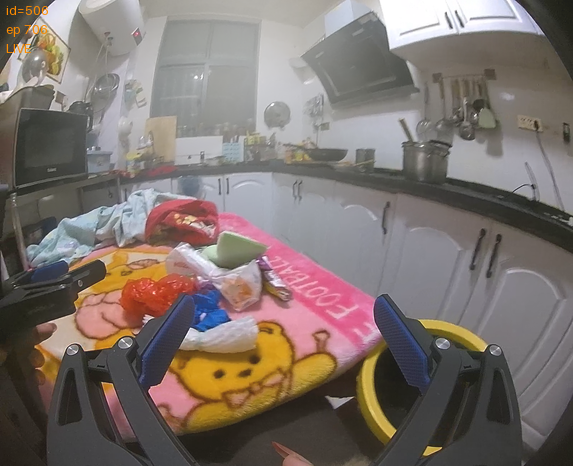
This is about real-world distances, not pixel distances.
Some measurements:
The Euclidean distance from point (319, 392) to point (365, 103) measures 1.80 m.
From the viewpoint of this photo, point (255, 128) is 2.15 m away.
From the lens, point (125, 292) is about 0.24 m away.
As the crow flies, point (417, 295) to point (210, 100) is 2.45 m.
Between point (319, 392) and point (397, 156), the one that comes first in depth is point (319, 392).
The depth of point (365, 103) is 1.40 m.
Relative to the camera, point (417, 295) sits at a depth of 0.68 m.
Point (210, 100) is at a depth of 1.94 m.
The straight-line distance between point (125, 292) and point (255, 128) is 2.27 m.
